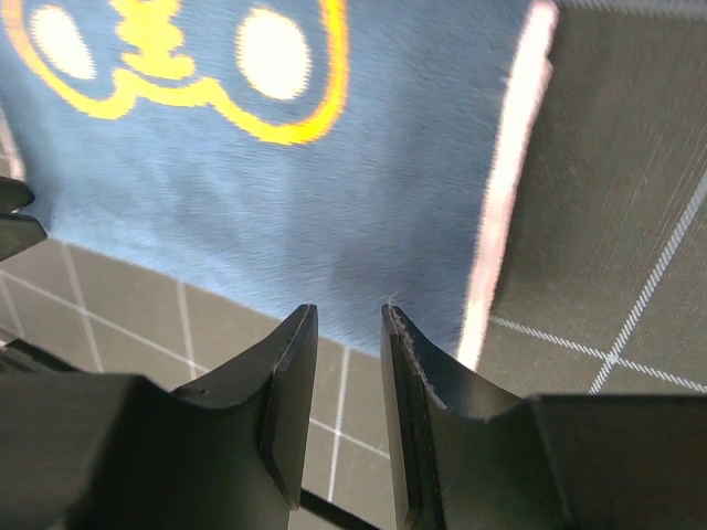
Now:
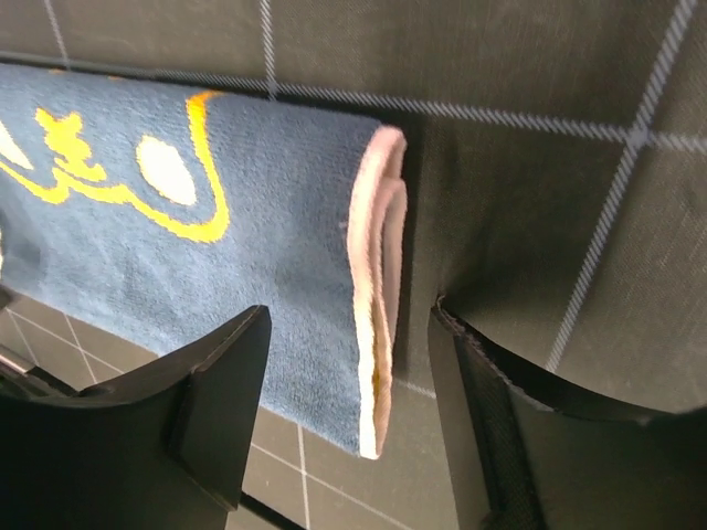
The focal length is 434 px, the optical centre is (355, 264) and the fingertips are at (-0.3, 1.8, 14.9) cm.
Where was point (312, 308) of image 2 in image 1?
[425, 209]
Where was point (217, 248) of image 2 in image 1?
[314, 149]
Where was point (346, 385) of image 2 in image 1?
[445, 306]
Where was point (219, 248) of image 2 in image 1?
[318, 148]
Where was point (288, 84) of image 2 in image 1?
out of view
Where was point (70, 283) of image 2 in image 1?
[106, 213]
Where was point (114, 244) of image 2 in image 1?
[174, 161]
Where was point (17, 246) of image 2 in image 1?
[44, 178]
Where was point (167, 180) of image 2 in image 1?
[268, 68]
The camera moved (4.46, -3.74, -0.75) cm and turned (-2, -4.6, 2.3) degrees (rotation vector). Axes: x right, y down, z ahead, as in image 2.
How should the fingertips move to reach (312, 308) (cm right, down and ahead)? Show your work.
Match in image 1: (425, 209)
Lens distortion: small
Corrected for the turn = (425, 209) rotated by (2, 4.6, -2.3) degrees = (459, 189)
Disparity in x = 459 - 312 = 147 px
Pixels from centre = 459 - 355 = 104 px
Depth = (focal length * move right - pixels from centre * move ahead) / disparity = (434 * 4.46 - 104 * (-0.75)) / 147 = (1935.64 - (-78)) / 147 = 2013.64 / 147 = 13.7 cm
Right of the camera = (x - centre x) * depth / focal length = (312 - 355) * 13.7 / 434 = -1.4 cm
Down from the camera = (y - centre y) * depth / focal length = (308 - 264) * 13.7 / 434 = 1.4 cm
From the fingertips = (right, down, depth) - fingertips = (-1.4, 1.4, 13.7) - (-0.3, 1.8, 14.9) = (-1.1, -0.4, -1.2) cm
Between the fingers? maybe
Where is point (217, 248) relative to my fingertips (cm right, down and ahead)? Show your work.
Match in image 1: (314, 149)
Lens distortion: small
Corrected for the turn = (314, 149) rotated by (2, 4.6, -2.3) degrees = (344, 134)
Disparity in x = 344 - 217 = 127 px
Pixels from centre = 344 - 355 = -11 px
Depth = (focal length * move right - pixels from centre * move ahead) / disparity = (434 * 4.46 - (-11) * (-0.75)) / 127 = (1935.64 - 8.25) / 127 = 1927.39 / 127 = 15.2 cm
Right of the camera = (x - centre x) * depth / focal length = (217 - 355) * 15.2 / 434 = -4.8 cm
Down from the camera = (y - centre y) * depth / focal length = (248 - 264) * 15.2 / 434 = -0.6 cm
From the fingertips = (right, down, depth) - fingertips = (-4.8, -0.6, 15.2) - (-0.3, 1.8, 14.9) = (-4.5, -2.4, 0.3) cm
Between the fingers? no
